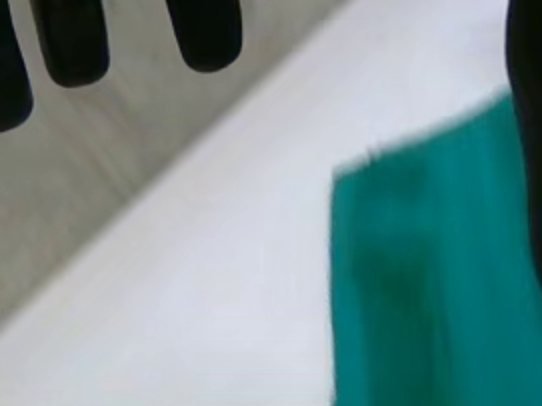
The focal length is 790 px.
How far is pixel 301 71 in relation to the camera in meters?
0.755

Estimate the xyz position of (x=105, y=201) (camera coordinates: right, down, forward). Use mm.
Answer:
(-155, -1, 724)

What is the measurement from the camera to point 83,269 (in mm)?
667

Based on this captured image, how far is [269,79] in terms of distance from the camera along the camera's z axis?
0.803 meters

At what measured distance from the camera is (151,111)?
0.746 metres

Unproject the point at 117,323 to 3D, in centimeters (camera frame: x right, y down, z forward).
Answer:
(-10.7, 8.4, 53.5)

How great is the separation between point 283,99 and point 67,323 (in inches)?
11.03

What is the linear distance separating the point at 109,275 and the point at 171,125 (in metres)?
0.193

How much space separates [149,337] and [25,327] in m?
0.193

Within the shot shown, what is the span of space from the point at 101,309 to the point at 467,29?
33.6 centimetres

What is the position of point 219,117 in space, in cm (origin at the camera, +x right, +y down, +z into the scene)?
(-5.3, -8.3, 78.4)

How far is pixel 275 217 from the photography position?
0.529 meters

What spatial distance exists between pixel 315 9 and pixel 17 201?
0.368 m

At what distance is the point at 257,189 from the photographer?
584 millimetres

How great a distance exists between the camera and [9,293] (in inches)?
26.74

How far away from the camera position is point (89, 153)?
0.715 m

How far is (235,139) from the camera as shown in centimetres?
70.7
